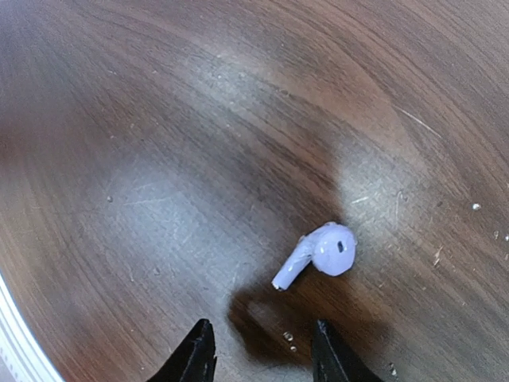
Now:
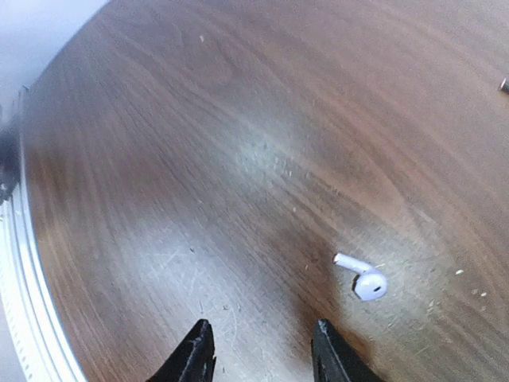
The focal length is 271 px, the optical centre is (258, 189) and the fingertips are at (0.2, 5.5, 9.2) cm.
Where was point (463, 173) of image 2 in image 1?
[469, 64]
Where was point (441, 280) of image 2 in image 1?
[450, 219]
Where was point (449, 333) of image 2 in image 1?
[463, 292]
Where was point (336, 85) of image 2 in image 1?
out of view
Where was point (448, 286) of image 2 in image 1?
[461, 227]
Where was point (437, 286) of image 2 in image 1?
[446, 228]
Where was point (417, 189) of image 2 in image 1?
[406, 85]
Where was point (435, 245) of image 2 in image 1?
[441, 167]
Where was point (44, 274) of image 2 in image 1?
out of view
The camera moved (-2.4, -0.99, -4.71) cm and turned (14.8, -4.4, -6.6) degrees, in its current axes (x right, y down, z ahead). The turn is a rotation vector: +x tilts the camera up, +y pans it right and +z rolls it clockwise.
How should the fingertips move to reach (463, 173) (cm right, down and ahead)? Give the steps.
Match in image 1: (469, 64)
Lens distortion: too large to triangulate
Estimated depth ≈ 12.9 cm
Right of the camera ≈ 12.2 cm
Down from the camera ≈ -1.0 cm
From the fingertips = (right, down, depth) - fingertips = (12.2, -1.0, 12.9) - (0.2, 5.5, 9.2) = (12.0, -6.5, 3.7) cm
Would the fingertips close on that exact spot? no
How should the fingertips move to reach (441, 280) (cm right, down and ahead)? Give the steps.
Match in image 1: (450, 219)
Lens distortion: too large to triangulate
Estimated depth ≈ 11.8 cm
Right of the camera ≈ 9.9 cm
Down from the camera ≈ 5.0 cm
From the fingertips = (right, down, depth) - fingertips = (9.9, 5.0, 11.8) - (0.2, 5.5, 9.2) = (9.7, -0.5, 2.6) cm
Would the fingertips close on that exact spot? no
